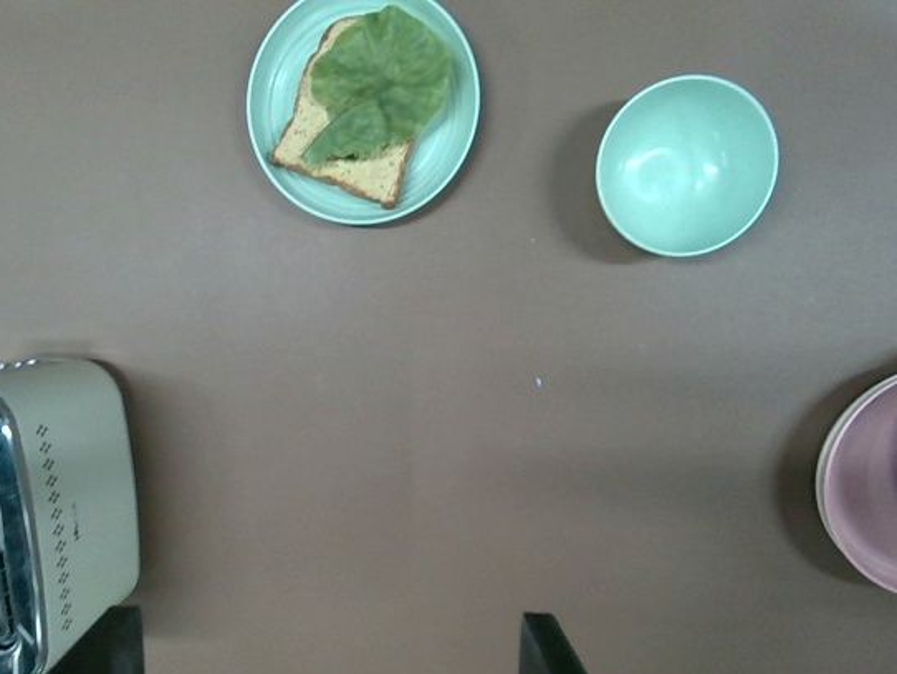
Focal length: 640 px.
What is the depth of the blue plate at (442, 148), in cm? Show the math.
Actual size ≈ 19.9 cm
Opposite edges: (247, 112), (479, 112)
Size in the image = 479 − 247 = 232 px
Distance from the camera = focal length × actual size / size in the image = 640 × 19.9 / 232 = 54.9 cm
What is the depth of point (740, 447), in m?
0.565
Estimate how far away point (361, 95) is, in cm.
53.3
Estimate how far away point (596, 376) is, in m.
0.571
